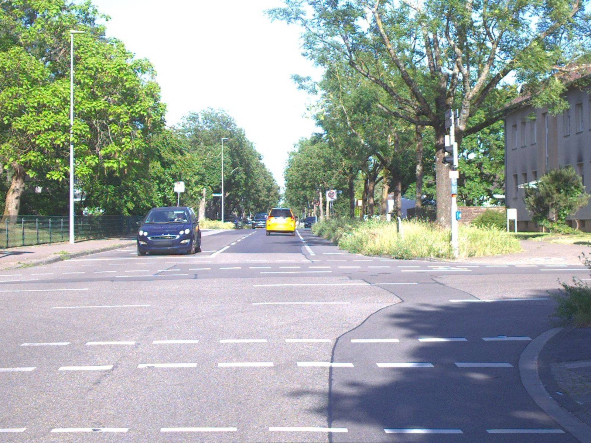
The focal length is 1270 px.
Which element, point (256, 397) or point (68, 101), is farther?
point (68, 101)

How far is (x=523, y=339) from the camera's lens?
13463mm

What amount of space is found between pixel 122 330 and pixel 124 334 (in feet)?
1.78

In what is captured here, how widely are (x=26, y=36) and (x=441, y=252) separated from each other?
110 feet

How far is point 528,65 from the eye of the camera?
3440 centimetres

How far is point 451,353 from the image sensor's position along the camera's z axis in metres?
12.4

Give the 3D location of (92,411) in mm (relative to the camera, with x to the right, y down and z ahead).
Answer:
(-1438, 1339, 9003)

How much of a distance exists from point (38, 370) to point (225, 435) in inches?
151

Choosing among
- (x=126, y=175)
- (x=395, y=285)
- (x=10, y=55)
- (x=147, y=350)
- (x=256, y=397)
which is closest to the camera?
(x=256, y=397)

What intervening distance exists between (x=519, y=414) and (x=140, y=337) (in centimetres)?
583

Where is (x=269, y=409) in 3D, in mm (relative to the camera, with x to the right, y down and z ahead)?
(-189, 1372, 9274)

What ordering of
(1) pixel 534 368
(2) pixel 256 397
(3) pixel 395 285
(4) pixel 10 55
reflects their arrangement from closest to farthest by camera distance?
(2) pixel 256 397 < (1) pixel 534 368 < (3) pixel 395 285 < (4) pixel 10 55

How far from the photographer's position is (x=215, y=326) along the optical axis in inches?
599

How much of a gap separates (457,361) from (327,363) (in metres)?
1.23

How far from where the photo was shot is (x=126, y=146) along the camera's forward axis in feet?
174

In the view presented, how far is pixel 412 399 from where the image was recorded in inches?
381

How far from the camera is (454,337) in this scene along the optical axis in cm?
1379

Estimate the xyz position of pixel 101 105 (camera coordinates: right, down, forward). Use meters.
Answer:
(-8.05, -4.77, 52.48)

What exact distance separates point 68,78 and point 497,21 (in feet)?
89.5

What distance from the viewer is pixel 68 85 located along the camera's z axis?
51536 millimetres

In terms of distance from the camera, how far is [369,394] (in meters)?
9.89

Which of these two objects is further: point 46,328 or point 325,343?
point 46,328

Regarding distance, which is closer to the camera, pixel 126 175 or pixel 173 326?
pixel 173 326
